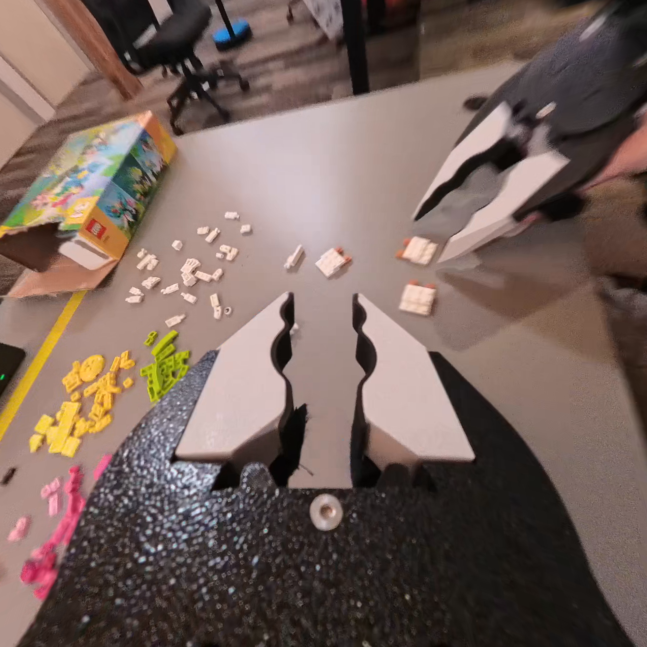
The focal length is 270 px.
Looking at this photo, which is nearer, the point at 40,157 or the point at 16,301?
the point at 16,301

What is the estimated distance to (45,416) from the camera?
0.982 ft

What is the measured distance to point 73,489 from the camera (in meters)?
0.25

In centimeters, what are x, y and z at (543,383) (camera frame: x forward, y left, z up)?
(19.6, -15.9, -4.3)

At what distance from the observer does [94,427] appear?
0.28 meters

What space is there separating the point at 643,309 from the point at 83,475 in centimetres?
57.2

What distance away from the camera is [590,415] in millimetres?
181

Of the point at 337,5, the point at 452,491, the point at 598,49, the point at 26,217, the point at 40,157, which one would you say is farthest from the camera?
the point at 40,157

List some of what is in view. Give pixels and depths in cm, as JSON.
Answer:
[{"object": "office chair", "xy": [182, 45], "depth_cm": 166.7}, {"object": "colourful opened box", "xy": [101, 196], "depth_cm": 37.1}, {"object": "grey table", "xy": [350, 168], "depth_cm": 35.5}]

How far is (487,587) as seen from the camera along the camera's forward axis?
0.04 m

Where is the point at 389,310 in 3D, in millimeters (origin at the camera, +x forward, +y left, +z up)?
(253, -61, 12)

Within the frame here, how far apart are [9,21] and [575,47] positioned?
516.5 centimetres

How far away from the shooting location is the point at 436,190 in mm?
245

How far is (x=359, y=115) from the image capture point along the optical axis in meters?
0.40

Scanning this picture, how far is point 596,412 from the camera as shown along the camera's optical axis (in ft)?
0.59

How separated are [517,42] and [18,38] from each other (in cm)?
469.3

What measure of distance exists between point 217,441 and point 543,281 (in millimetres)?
273

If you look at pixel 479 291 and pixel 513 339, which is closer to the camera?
pixel 513 339
